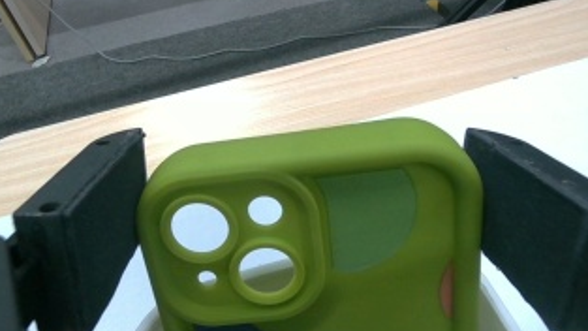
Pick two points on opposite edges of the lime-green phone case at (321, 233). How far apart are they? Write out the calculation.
Actual span ~ 7.1 cm
Endpoints: (139, 233), (479, 233)
Span in the image = 479 - 139 = 340 px
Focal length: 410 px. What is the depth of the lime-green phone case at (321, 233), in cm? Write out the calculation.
Distance = focal length * actual span / span in the image = 410 * 7.1 / 340 = 8.6 cm
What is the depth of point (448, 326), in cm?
9.0
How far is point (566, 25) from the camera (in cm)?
37.3
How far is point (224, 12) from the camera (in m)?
1.61
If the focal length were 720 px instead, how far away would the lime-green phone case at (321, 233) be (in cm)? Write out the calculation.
Distance = focal length * actual span / span in the image = 720 * 7.1 / 340 = 15.0 cm
